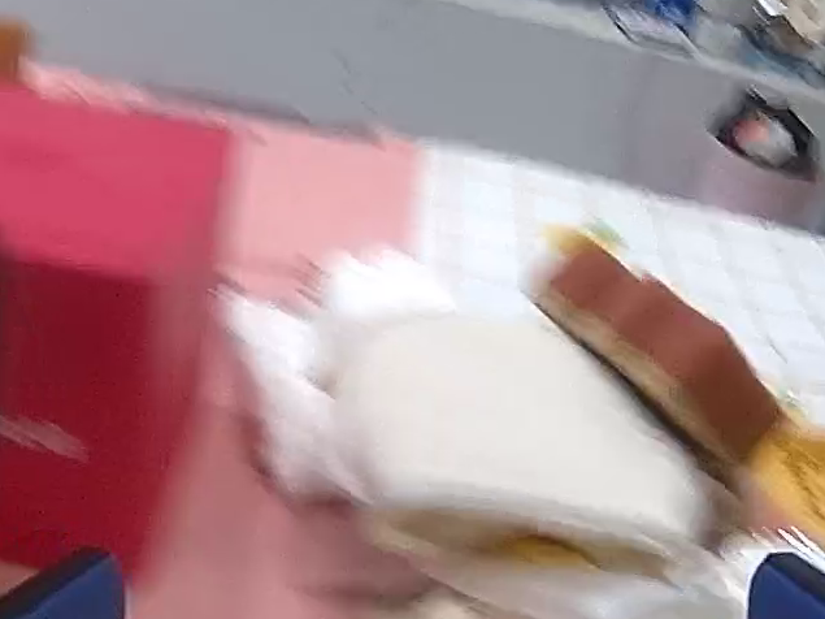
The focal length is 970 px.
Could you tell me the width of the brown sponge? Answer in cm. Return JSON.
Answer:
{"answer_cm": 3.5}
